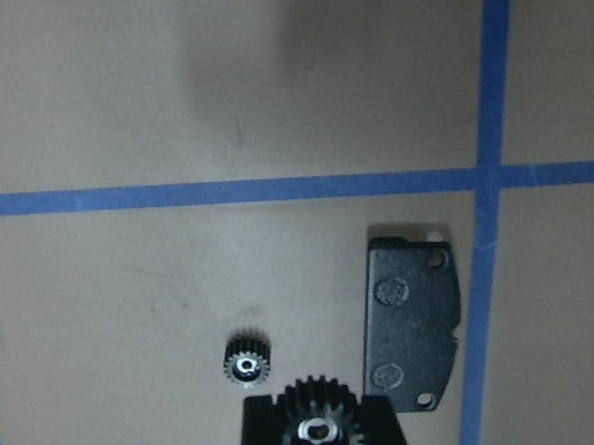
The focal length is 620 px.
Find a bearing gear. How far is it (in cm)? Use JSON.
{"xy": [323, 440], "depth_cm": 15.3}
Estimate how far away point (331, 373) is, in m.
0.282
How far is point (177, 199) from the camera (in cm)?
24.8
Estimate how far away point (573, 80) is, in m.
0.229
